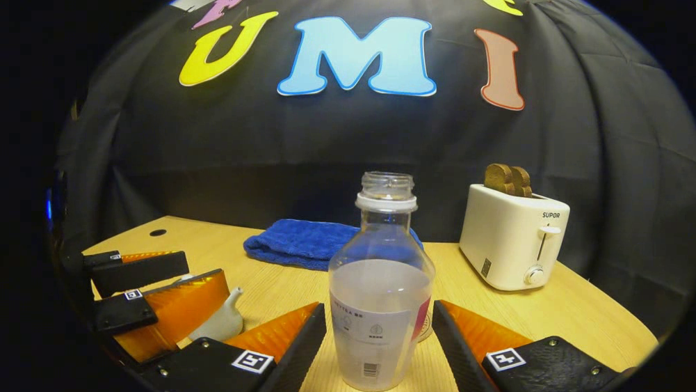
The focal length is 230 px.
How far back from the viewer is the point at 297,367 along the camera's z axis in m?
0.074

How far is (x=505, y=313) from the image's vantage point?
19.4cm

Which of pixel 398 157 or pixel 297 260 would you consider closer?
pixel 297 260

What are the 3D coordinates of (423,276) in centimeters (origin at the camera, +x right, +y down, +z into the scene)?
(3.4, 4.3, 9.2)

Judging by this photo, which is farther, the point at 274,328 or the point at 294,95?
the point at 294,95

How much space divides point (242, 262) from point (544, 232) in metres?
0.479

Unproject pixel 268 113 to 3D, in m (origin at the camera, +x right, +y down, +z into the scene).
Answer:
(-0.189, -0.215, 0.459)

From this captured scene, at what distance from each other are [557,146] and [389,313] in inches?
25.87

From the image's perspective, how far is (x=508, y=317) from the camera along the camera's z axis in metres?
0.184

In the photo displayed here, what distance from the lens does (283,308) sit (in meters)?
0.234

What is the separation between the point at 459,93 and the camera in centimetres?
40.8

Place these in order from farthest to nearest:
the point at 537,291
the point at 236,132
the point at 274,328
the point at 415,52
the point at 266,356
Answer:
the point at 236,132
the point at 415,52
the point at 537,291
the point at 274,328
the point at 266,356

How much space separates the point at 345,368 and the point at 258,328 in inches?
2.85

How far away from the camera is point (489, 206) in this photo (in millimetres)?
299

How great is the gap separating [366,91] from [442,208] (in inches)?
13.14

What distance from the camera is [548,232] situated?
0.196 metres

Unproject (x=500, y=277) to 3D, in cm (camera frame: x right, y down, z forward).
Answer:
(21.7, 13.1, 24.1)

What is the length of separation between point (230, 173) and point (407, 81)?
48.1cm

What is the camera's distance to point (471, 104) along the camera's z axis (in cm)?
40.8

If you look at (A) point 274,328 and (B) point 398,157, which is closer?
(A) point 274,328

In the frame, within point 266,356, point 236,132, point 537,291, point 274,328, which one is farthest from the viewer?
point 236,132

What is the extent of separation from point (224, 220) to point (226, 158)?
186 millimetres

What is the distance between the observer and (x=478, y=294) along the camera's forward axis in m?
0.252
